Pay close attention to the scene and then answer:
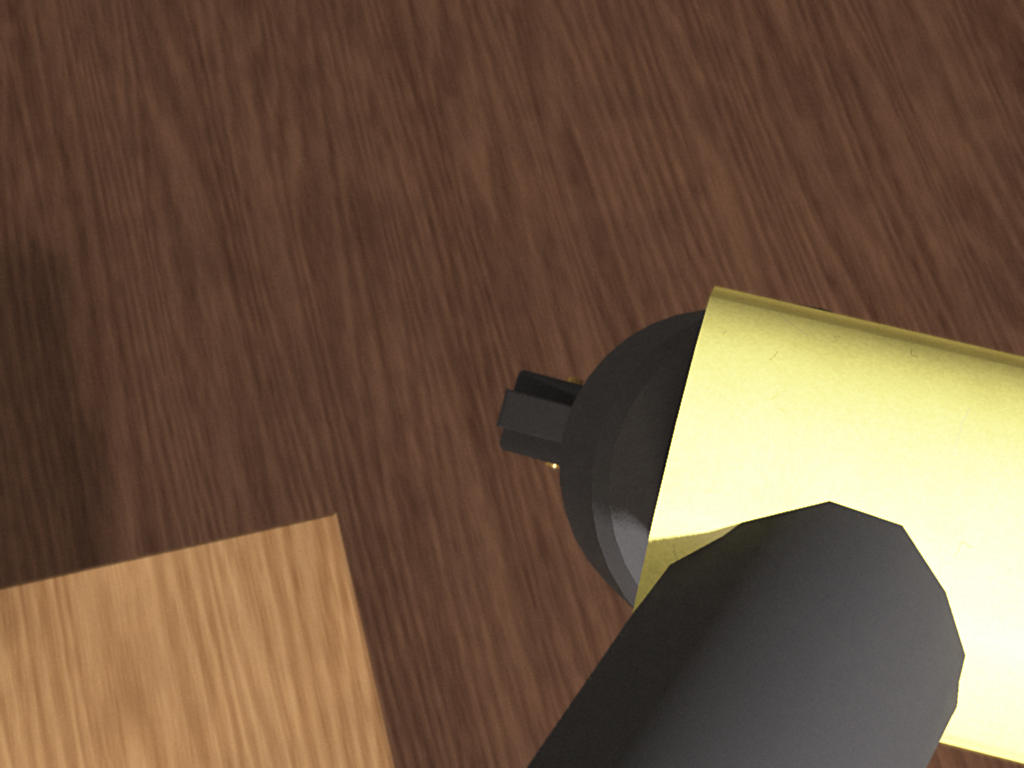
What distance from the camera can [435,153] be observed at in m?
2.07

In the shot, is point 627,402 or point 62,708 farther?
point 62,708

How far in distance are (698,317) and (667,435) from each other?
1.07 inches

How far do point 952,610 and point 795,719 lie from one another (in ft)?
0.12

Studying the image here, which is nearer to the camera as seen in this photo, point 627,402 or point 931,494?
point 931,494

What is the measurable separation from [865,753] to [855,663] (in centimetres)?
1.2

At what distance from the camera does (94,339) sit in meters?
1.96

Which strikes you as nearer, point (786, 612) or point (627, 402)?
point (786, 612)

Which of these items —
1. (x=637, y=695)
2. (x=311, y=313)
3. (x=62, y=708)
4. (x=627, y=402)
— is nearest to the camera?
(x=637, y=695)

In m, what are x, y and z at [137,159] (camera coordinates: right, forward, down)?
(-0.395, 2.060, -0.237)

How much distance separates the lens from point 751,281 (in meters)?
1.99

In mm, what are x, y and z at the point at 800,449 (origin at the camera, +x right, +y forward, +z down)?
(40, 271, 9)

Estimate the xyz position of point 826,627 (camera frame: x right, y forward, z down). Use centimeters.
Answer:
(4.1, 25.5, 3.2)

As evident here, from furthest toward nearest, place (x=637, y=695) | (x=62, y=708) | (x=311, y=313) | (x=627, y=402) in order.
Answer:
(x=311, y=313) → (x=62, y=708) → (x=627, y=402) → (x=637, y=695)

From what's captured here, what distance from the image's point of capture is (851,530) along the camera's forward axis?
26.6 centimetres

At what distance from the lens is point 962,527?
0.877 ft

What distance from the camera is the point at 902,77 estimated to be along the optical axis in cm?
211.9

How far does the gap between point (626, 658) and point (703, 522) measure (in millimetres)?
24

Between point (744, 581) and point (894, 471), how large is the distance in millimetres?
27

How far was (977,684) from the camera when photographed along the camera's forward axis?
10.69 inches

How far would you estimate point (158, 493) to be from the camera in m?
1.88

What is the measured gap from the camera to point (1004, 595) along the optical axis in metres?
0.27

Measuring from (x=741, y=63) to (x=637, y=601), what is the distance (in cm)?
190.2
